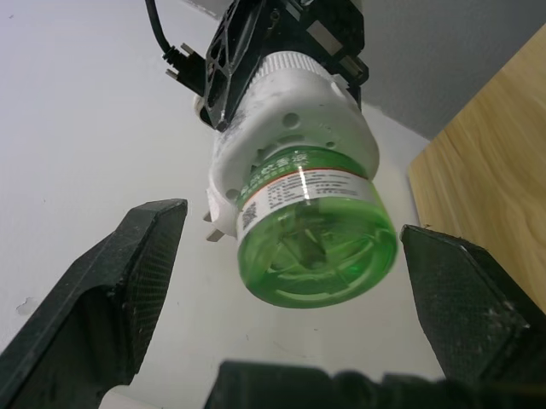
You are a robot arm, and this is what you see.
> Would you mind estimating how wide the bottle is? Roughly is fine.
~5 cm.
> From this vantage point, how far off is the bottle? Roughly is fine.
~9 cm.
